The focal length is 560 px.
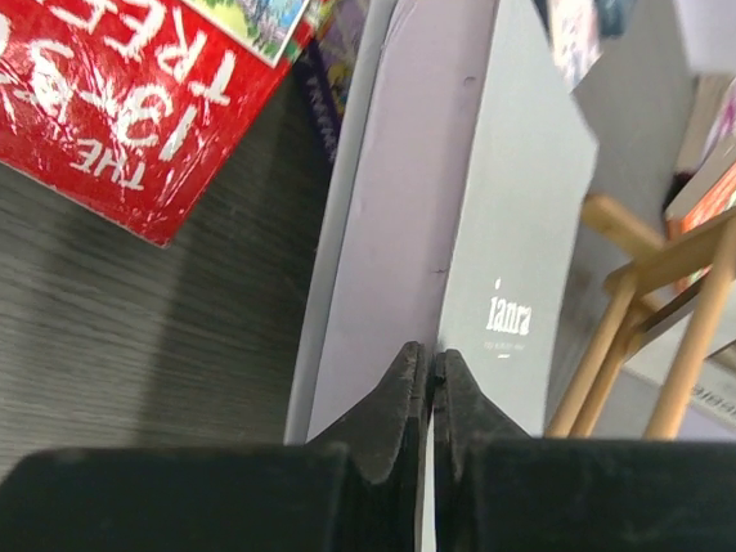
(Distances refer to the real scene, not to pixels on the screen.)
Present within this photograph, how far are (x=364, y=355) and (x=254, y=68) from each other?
92 millimetres

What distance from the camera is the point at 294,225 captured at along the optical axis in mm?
232

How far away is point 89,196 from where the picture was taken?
0.15 m

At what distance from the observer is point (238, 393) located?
0.23m

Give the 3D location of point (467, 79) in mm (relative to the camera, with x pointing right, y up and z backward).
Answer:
(28, 54, -151)

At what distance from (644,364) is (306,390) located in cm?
37.0

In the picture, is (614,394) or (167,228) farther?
(614,394)

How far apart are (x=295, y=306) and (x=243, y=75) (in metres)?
0.10

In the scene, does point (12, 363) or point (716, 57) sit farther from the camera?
point (716, 57)

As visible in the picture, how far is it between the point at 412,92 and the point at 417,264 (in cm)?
4.9

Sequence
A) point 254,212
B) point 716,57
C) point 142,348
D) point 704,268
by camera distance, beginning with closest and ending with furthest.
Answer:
point 142,348
point 254,212
point 704,268
point 716,57

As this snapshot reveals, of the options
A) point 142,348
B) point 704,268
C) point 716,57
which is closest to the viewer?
point 142,348

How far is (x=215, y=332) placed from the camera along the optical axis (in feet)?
0.71

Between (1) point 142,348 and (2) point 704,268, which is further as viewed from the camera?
(2) point 704,268

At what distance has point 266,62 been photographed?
17.3cm

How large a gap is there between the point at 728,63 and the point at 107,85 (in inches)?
26.38

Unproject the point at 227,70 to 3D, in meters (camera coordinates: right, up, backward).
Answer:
(-0.040, 0.059, -0.167)

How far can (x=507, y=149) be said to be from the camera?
0.17 m

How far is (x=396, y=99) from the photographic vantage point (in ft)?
0.52

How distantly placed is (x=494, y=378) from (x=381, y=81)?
4.14 inches

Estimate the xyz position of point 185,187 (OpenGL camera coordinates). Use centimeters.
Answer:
(-5.2, 2.6, -17.0)

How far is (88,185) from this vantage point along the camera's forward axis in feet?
0.51

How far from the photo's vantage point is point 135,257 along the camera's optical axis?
0.19m
